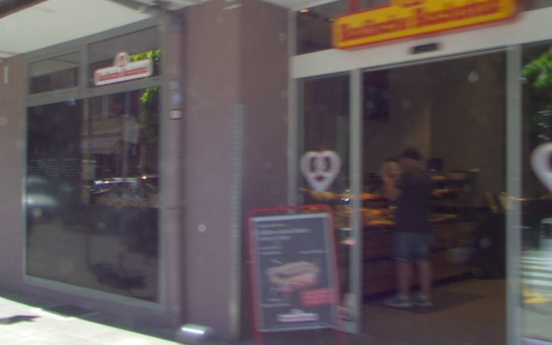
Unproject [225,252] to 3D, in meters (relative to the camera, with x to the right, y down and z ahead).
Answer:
(-0.47, 0.70, 5.80)

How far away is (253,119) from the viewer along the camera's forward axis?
610cm

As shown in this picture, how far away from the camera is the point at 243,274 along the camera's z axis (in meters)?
5.30

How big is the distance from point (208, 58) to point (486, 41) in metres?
2.36

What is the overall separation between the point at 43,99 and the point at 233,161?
322 cm

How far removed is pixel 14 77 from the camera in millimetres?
8286

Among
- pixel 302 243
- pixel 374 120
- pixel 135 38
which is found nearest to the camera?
pixel 302 243

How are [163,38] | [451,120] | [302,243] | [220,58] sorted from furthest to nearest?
[451,120]
[163,38]
[220,58]
[302,243]

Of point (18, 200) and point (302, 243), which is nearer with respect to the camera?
point (302, 243)

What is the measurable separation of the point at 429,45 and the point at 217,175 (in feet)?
6.84

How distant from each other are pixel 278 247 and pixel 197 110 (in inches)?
57.2

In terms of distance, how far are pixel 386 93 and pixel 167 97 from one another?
22.8ft

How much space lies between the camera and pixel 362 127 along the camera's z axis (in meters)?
12.7

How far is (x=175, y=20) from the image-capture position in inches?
241

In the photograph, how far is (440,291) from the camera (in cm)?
770

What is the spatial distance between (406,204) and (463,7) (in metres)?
2.80

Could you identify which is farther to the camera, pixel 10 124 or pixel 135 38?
pixel 10 124

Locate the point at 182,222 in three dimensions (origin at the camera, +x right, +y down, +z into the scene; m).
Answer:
(-0.88, 0.46, 5.98)

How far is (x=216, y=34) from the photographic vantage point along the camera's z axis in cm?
574

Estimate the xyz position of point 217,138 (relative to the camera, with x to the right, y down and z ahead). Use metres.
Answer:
(-0.53, -0.30, 5.70)

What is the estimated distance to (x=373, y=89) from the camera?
12347mm

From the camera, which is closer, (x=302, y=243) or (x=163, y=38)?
(x=302, y=243)

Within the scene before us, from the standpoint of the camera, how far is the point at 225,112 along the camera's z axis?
582 centimetres
